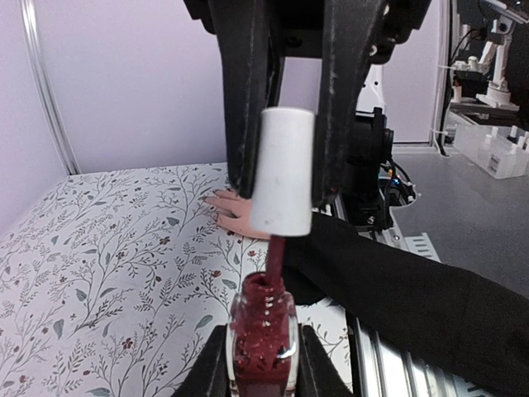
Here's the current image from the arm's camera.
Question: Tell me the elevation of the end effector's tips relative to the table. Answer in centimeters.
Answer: The drop is 17.2 cm.

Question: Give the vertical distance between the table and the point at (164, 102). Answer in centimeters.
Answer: Its height is 14.1 cm.

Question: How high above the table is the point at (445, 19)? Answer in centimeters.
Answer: Its height is 30.8 cm.

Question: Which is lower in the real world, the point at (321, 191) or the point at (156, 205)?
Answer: It's the point at (156, 205).

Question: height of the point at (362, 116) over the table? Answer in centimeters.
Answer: It's 14.6 cm up.

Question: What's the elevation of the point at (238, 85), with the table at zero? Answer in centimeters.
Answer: It's 25.4 cm up.

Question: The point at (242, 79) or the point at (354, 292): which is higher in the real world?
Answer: It's the point at (242, 79).

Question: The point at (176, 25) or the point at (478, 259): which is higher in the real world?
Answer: It's the point at (176, 25).

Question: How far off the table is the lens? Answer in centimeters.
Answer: It's 26.6 cm up.

